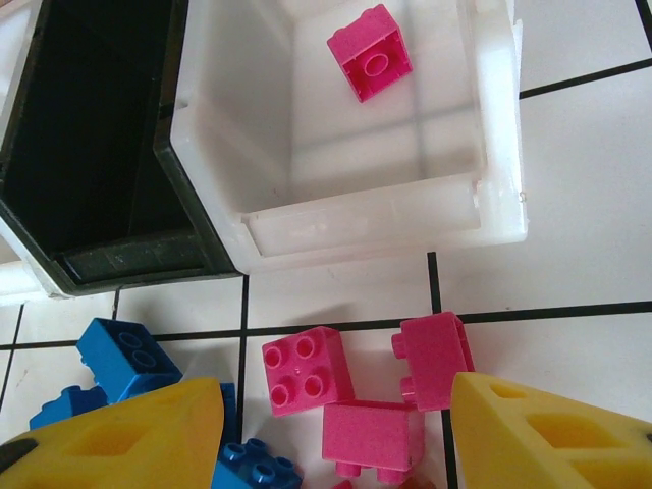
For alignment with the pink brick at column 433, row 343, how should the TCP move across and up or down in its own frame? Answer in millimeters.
Right by 36 mm and down by 20 mm
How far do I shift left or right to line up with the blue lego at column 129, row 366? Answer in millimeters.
Left by 98 mm
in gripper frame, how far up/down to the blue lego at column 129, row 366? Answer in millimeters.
Down by 66 mm
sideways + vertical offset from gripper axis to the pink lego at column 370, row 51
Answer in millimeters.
Right by 19 mm and up by 71 mm
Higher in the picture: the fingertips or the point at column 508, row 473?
The fingertips
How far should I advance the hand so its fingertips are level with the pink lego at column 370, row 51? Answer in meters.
Approx. 0.146 m
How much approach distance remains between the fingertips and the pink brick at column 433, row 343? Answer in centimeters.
Approx. 4.3 cm
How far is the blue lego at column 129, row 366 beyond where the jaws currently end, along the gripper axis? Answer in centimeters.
Approx. 8.1 cm
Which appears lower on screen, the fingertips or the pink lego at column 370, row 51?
The fingertips
